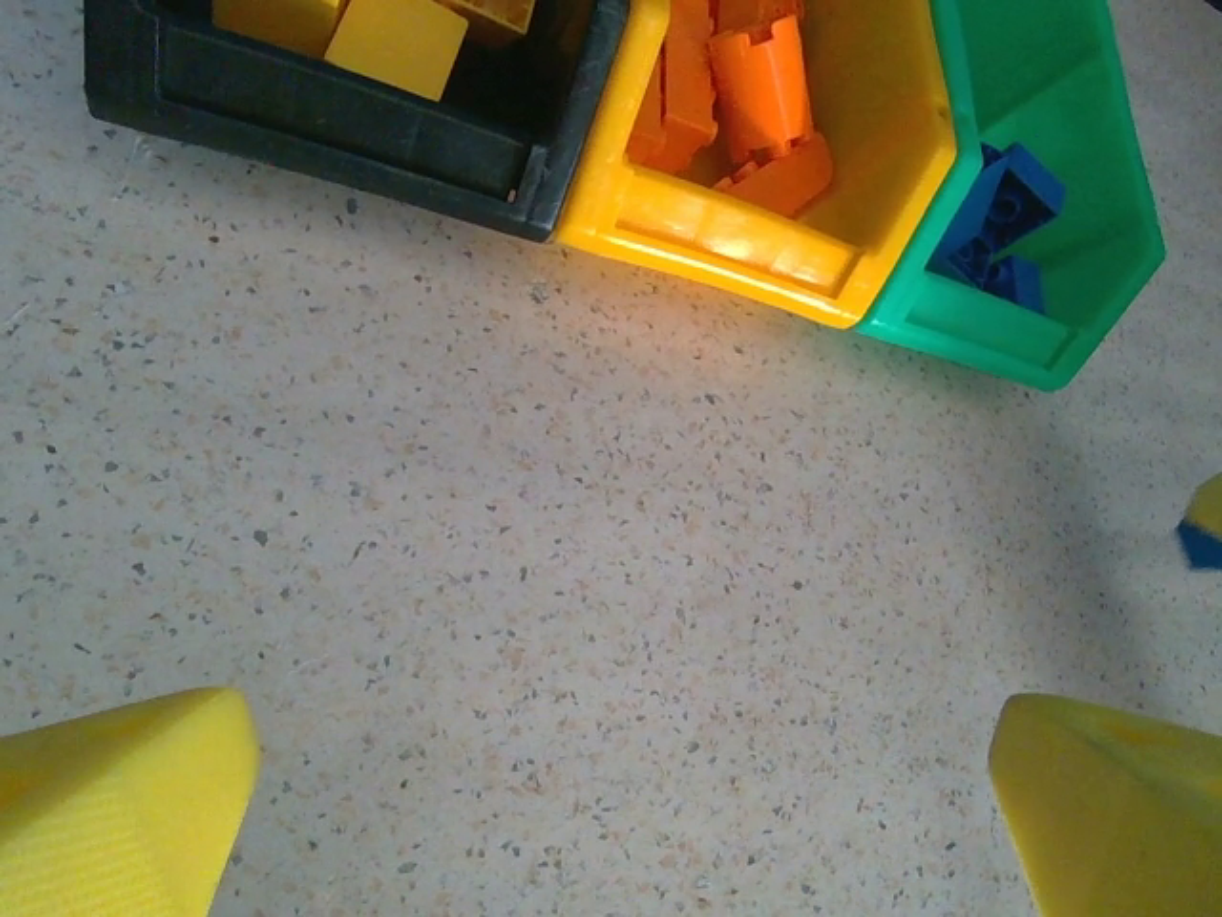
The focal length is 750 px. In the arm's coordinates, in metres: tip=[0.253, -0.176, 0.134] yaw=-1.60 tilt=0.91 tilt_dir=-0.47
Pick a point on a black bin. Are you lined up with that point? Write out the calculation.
Black bin: at (287, 115)
Going straight down, the gripper lands at: (399, 714)
Gap right in the image ≈ -0.051 m
Gap up in the image ≈ 0.146 m
Image right, in the arm's axes = (cos(yaw), sin(yaw)) = (cos(-1.60), sin(-1.60)) = (-0.029, -1.000)
Image up, in the arm's axes = (-sin(yaw), cos(yaw)) = (1.000, -0.029)
Move = gap right × image right + gap up × image up = -0.051 × (-0.029, -1.000) + 0.146 × (1.000, -0.029) = (0.147, 0.047) m
Goal = tip + move = (0.253, -0.176) + (0.147, 0.047) = (0.400, -0.129) m
Distance to move = √(0.147² + 0.047²) = 0.154 m
Lined up (within 0.02 m)? 0.154 ≥ 0.02, so no
